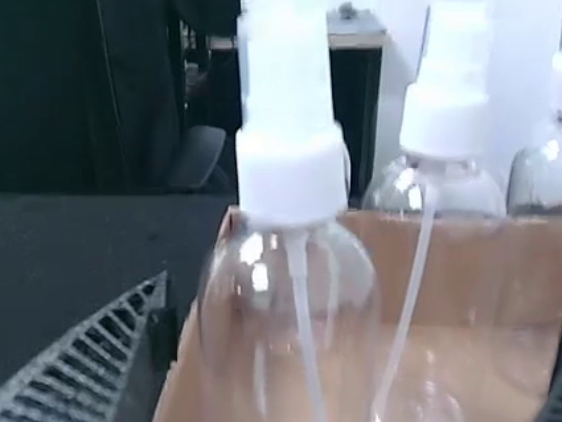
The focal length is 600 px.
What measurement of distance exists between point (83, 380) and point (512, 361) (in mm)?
206

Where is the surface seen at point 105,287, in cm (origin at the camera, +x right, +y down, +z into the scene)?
(-8.2, 3.6, 27.7)

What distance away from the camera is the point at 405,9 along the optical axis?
1.557 metres

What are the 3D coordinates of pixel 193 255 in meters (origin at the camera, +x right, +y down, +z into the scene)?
(-0.044, 0.023, 0.302)

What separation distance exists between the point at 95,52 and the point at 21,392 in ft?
1.729

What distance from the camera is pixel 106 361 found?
9.9 cm

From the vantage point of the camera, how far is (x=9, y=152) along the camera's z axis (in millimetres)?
615

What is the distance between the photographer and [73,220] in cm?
33.4

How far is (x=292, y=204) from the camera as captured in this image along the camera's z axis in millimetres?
135

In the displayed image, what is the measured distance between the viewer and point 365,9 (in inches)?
66.63

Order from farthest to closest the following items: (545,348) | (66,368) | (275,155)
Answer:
1. (545,348)
2. (275,155)
3. (66,368)

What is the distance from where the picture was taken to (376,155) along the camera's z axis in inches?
71.36

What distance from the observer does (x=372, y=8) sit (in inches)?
65.69

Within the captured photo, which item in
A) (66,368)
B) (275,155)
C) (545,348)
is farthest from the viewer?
(545,348)

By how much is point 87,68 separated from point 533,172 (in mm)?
461

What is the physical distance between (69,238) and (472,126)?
0.728 feet

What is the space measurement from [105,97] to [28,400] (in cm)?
54.5

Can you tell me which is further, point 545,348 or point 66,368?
point 545,348

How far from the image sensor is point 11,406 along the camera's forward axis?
0.086m

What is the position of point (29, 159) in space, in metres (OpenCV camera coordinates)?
(-0.269, -0.055, 0.620)
